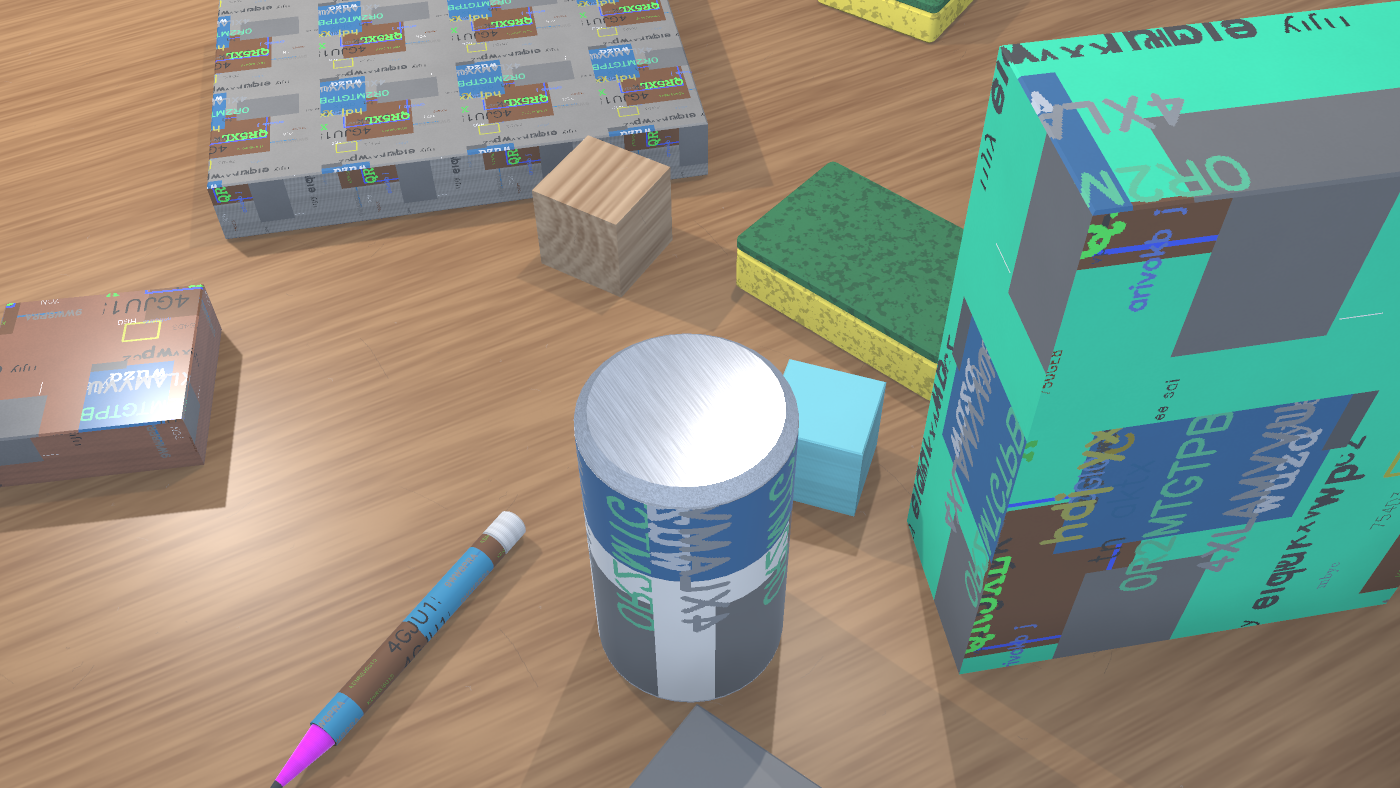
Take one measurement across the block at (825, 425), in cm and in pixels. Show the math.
Real size ~ 5.2 cm
Endpoints: (807, 503), (839, 371)
Apparent size = sqrt((839 - 807)**2 + (503 - 371)**2) = 136 px
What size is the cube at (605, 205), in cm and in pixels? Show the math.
Real size ~ 6.0 cm
Endpoints: (575, 277), (629, 151)
Apparent size = sqrt((629 - 575)**2 + (277 - 151)**2) = 137 px
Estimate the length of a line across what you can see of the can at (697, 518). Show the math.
Real size ~ 6.2 cm
Endpoints: (585, 518), (791, 518)
Apparent size = 791 - 585 = 206 px
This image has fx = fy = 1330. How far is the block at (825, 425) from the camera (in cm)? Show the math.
Depth = focal length * real size / apparent size = 1330 * 5.2 / 136 = 50.9 cm
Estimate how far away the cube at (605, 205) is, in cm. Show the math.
Depth = focal length * real size / apparent size = 1330 * 6.0 / 137 = 58.2 cm
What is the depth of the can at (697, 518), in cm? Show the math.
Depth = focal length * real size / apparent size = 1330 * 6.2 / 206 = 40.0 cm
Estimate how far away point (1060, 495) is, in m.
0.390
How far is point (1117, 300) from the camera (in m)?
0.327
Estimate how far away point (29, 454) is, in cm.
50.9
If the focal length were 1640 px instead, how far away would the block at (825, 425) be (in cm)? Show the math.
Depth = focal length * real size / apparent size = 1640 * 5.2 / 136 = 62.7 cm
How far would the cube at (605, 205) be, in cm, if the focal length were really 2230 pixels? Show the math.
Depth = focal length * real size / apparent size = 2230 * 6.0 / 137 = 97.7 cm
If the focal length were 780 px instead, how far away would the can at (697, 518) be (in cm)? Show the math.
Depth = focal length * real size / apparent size = 780 * 6.2 / 206 = 23.5 cm
